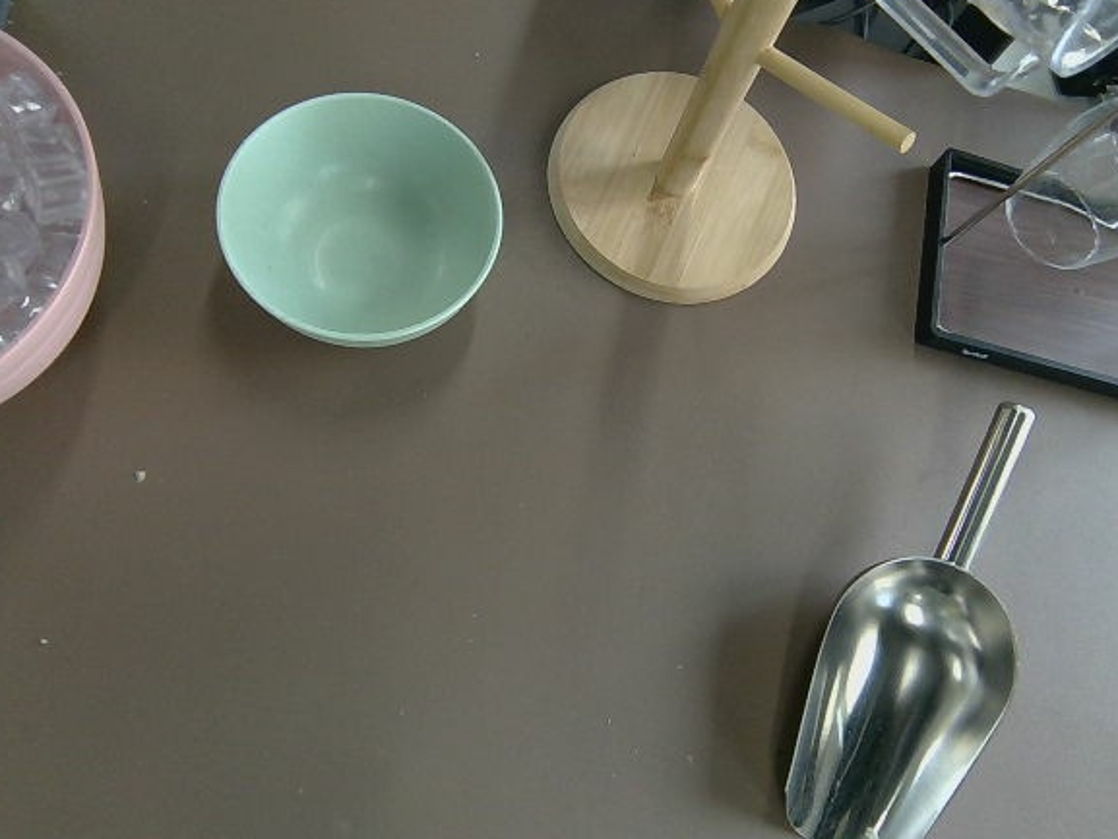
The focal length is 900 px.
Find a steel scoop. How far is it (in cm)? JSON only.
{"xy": [903, 696], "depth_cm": 44.5}
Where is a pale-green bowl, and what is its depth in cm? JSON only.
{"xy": [357, 216], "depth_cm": 48.1}
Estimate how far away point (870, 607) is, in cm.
44.8
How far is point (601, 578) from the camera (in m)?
0.456
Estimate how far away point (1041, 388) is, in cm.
54.1
